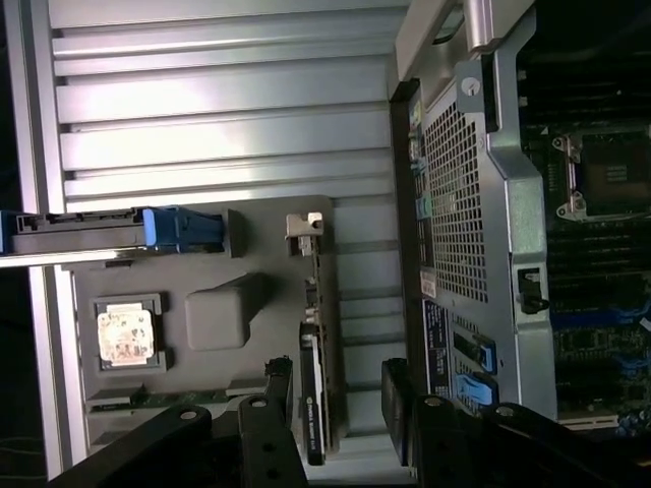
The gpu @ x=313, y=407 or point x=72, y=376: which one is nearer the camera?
the gpu @ x=313, y=407
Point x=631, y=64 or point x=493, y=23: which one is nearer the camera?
point x=493, y=23
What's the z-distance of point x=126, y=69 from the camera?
337 millimeters
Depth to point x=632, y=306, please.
326 millimeters
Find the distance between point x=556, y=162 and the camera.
322 millimeters
